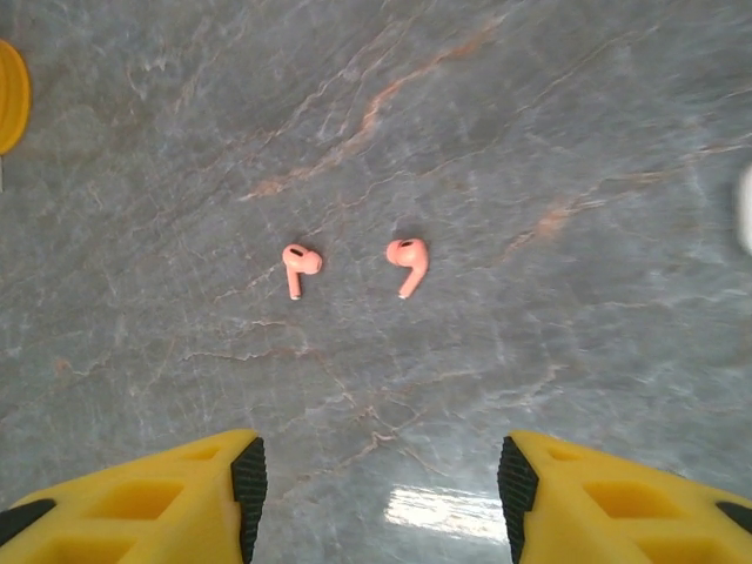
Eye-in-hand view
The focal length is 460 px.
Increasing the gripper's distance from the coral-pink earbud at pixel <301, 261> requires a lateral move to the right.
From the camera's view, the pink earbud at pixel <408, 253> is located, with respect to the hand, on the right.
